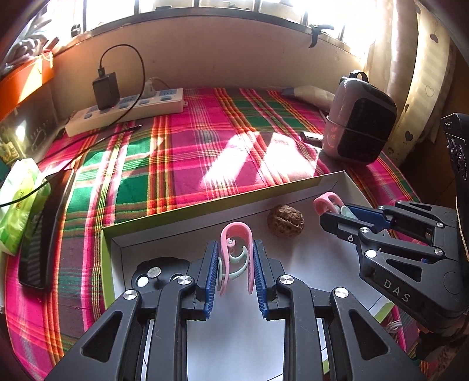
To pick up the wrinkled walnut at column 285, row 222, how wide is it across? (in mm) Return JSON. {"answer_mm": 32}
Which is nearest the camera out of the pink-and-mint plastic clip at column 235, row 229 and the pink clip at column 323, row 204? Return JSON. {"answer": "pink-and-mint plastic clip"}
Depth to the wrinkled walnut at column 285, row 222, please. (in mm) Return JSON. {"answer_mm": 140}
